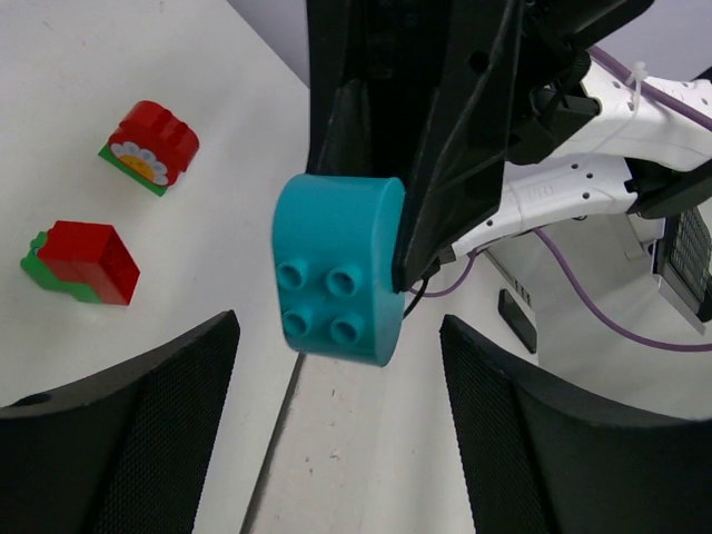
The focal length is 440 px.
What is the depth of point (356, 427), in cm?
50.0
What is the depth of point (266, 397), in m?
0.42
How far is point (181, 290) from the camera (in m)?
0.40
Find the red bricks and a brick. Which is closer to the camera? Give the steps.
Red bricks: at (81, 261), depth ≈ 28.2 cm
Brick: at (336, 270), depth ≈ 11.7 cm
Compare the depths: 11.7 < 28.2
Closer: brick
